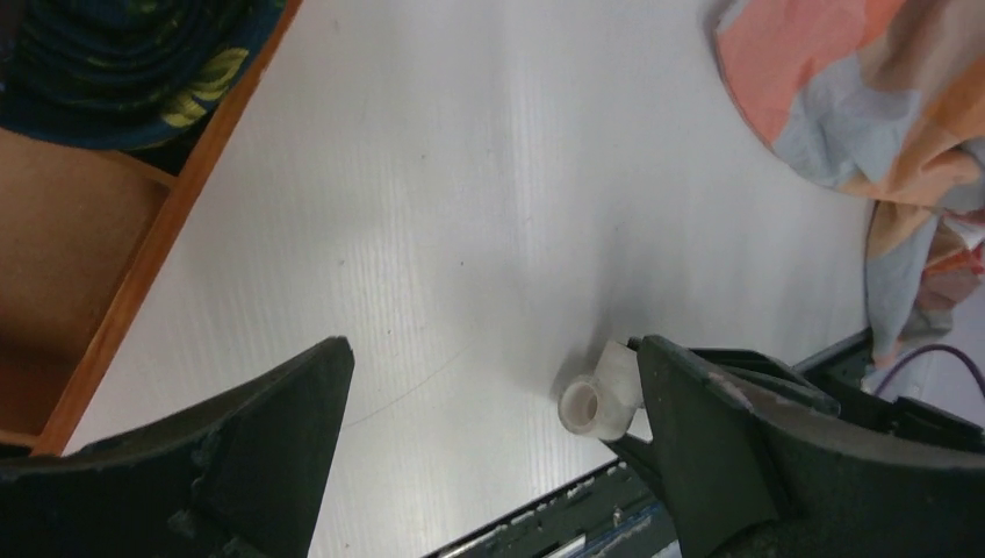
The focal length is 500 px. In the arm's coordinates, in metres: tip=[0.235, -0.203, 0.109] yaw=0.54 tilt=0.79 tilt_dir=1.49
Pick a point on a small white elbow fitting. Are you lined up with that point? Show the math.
Small white elbow fitting: at (599, 401)
Spot straight below the gripper: (386, 271)
Gap right in the image ≈ 0.106 m
Gap up in the image ≈ -0.082 m
Image right, in the arm's axes = (cos(yaw), sin(yaw)) = (cos(0.54), sin(0.54)) = (0.858, 0.514)
Image up, in the arm's axes = (-sin(yaw), cos(yaw)) = (-0.514, 0.858)
Move = gap right · image right + gap up · image up = 0.106 · (0.858, 0.514) + (-0.082) · (-0.514, 0.858) = (0.133, -0.016) m
New position = tip + move = (0.235, -0.203) + (0.133, -0.016) = (0.368, -0.219) m
Distance to move = √(0.133² + (-0.016)²) = 0.134 m
Lined up (within 0.02 m)? 0.134 ≥ 0.02, so no
